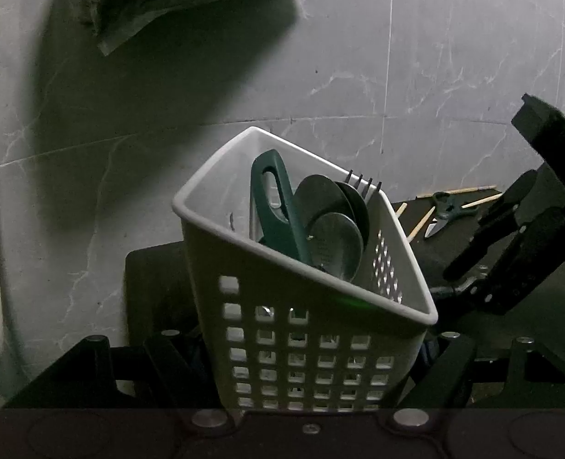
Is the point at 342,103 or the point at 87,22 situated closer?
the point at 87,22

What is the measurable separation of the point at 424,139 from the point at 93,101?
468 mm

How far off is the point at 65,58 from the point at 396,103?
0.430 meters

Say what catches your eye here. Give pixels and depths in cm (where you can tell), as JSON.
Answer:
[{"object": "grey marbled bench", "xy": [445, 58], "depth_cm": 44.9}, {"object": "white utensil basket", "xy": [307, 333]}]

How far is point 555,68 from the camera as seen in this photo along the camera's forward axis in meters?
0.569

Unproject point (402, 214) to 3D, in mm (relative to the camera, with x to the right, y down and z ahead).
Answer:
(175, -22, 481)

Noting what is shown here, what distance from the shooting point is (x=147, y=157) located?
0.361 metres

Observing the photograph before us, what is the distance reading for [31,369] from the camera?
397 mm

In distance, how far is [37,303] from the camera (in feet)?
1.211

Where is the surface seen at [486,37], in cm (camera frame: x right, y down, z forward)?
(35.0, -34.3, 45.8)

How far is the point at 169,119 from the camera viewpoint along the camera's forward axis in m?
0.352

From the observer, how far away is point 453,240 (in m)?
0.418

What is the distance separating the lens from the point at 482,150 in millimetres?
570

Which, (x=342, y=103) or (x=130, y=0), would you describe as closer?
(x=130, y=0)

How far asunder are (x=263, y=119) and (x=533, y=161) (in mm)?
685

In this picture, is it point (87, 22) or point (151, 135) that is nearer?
point (87, 22)

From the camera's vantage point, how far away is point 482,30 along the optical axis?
448 mm

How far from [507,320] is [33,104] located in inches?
21.00
